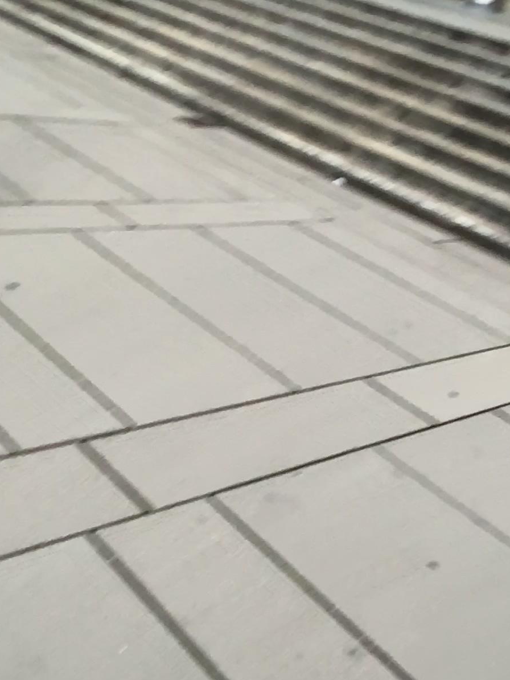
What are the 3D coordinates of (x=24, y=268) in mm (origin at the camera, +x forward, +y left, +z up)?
(4030, 1014, 315)

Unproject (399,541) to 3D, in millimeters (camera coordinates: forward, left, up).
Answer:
(2681, -432, -601)

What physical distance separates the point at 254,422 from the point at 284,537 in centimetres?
66

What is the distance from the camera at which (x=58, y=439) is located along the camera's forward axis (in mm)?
2806

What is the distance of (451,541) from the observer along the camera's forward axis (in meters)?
2.74

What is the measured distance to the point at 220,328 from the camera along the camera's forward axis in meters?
3.90

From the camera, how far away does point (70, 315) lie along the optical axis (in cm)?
368

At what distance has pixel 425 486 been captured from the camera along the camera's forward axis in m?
3.01

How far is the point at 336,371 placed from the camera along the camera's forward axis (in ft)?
12.2

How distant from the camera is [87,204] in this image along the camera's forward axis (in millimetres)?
4979

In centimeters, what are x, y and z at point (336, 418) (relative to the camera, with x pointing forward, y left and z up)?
(334, -30, -29)

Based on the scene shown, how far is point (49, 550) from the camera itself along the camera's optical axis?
2321mm

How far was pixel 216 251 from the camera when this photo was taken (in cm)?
476
